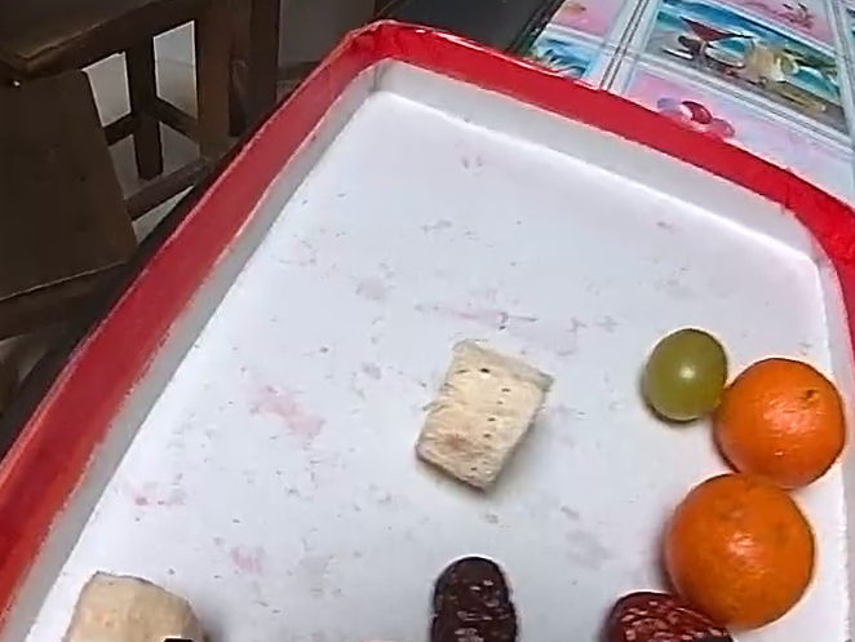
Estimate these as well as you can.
Sliding the red-rimmed white tray at (224, 442) straight sideways out of the frame, which way is the longer trip, left or right?
A: right
B: left
A

Would the NumPy slice img[:, :img.shape[1] // 2] include the green fruit at (690, 367)?
A: no
B: yes
A

